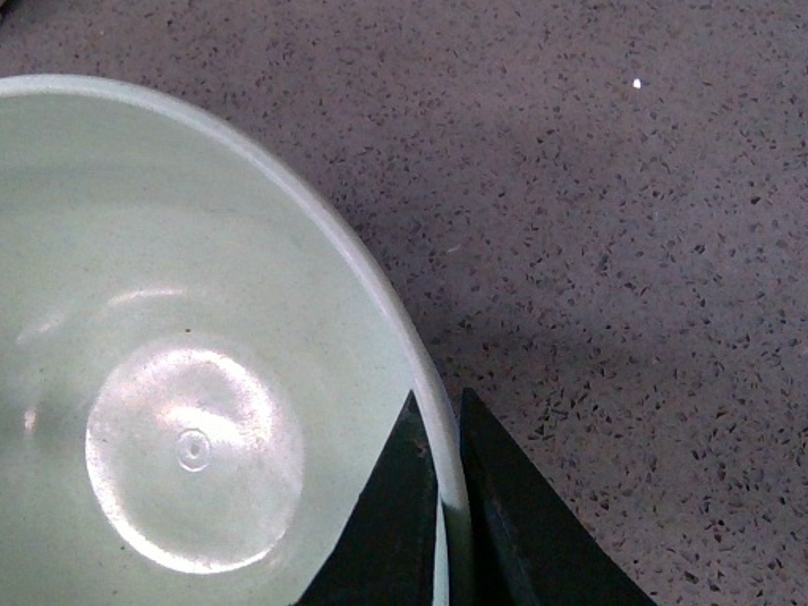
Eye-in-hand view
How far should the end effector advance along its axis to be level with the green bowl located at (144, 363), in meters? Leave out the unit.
0.041
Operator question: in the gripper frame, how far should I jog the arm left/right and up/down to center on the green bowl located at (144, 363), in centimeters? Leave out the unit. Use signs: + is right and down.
-6.2, 2.5
